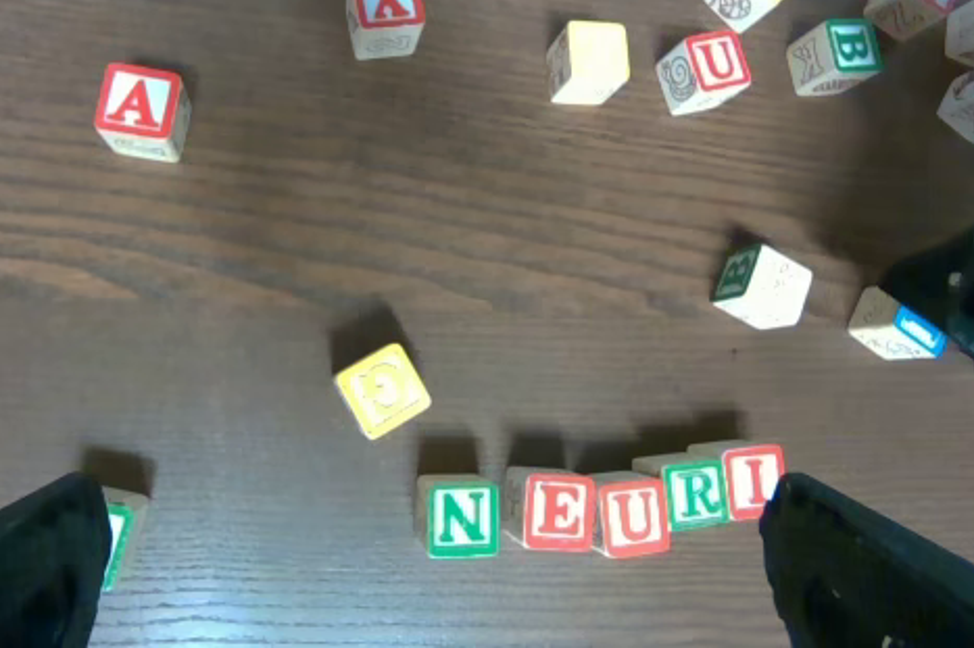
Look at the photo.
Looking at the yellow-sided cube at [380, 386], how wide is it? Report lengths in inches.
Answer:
1.2
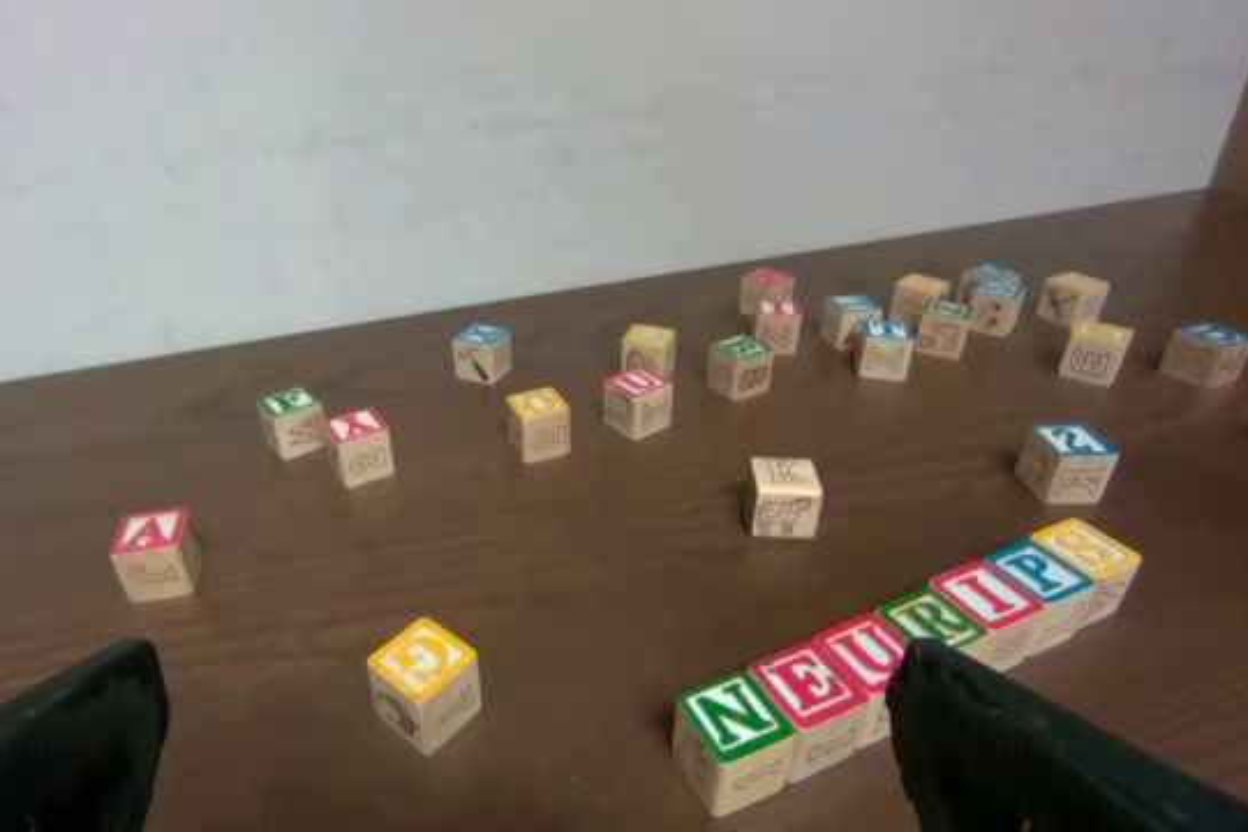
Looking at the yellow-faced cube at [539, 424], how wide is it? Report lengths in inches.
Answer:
1.3
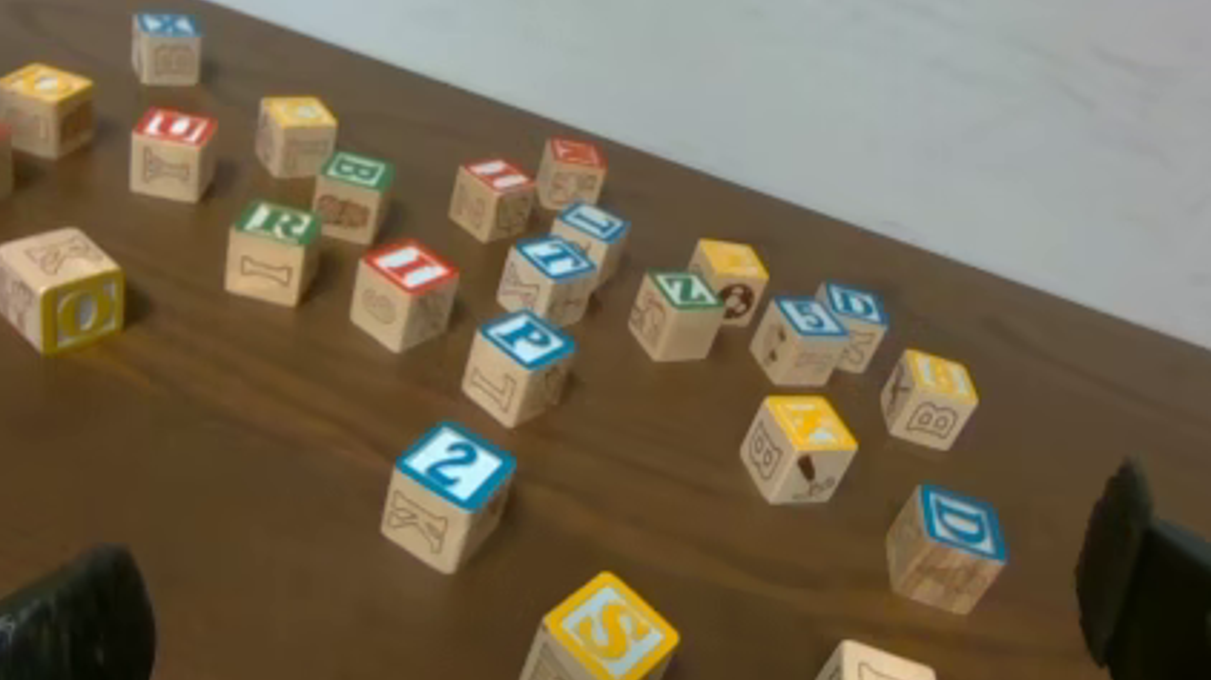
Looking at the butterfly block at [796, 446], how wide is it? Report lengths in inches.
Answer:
1.7
